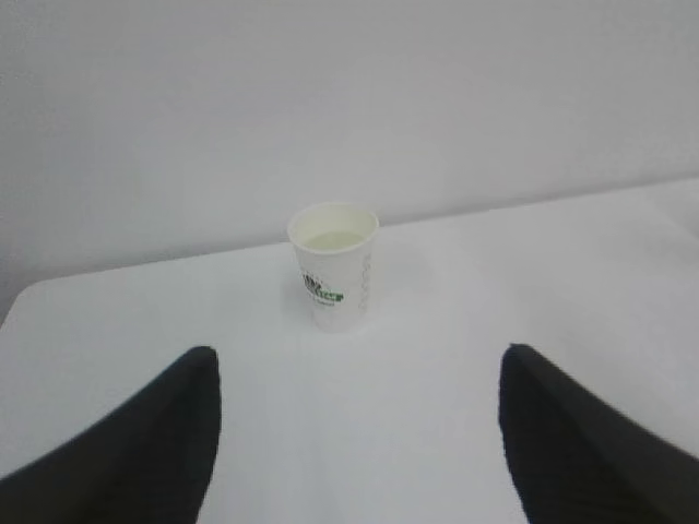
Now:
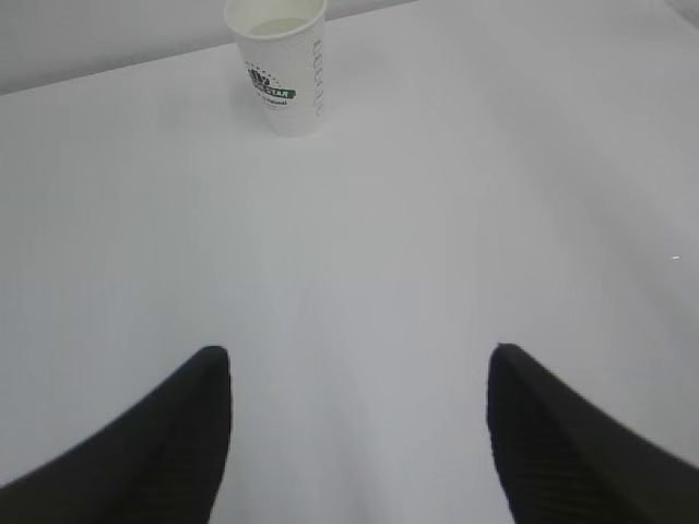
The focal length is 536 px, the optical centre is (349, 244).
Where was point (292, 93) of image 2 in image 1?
[340, 297]
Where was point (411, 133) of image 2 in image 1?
[450, 340]
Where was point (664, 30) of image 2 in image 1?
[693, 256]
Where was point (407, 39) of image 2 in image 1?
[447, 248]
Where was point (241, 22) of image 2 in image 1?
[301, 234]
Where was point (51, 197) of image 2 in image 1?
[103, 379]
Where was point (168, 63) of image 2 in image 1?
[229, 256]
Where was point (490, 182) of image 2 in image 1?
hidden
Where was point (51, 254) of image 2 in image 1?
hidden
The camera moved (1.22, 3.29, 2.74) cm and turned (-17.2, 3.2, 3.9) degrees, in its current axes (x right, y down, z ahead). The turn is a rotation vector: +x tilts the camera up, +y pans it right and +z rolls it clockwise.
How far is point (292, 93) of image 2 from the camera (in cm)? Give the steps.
Match in image 1: (340, 297)
Lens distortion: small
Without the rotation = (340, 297) rotated by (17.2, -3.2, -3.9) degrees = (308, 136)
Parallax in y = 136 - 93 = 43 px
Pixels from centre = 136 - 244 = -108 px
Depth = (focal length * move down - pixels from centre * move ahead) / parallax = (536 * 3.29 - (-108) * 2.74) / 43 = (1763.44 - (-295.92)) / 43 = 2059.36 / 43 = 47.9 cm
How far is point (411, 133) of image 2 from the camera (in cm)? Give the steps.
Match in image 1: (450, 340)
Lens distortion: small
Without the rotation = (450, 340) rotated by (17.2, -3.2, -3.9) degrees = (419, 172)
Parallax in y = 172 - 133 = 39 px
Pixels from centre = 172 - 244 = -72 px
Depth = (focal length * move down - pixels from centre * move ahead) / parallax = (536 * 3.29 - (-72) * 2.74) / 39 = (1763.44 - (-197.28)) / 39 = 1960.72 / 39 = 50.3 cm
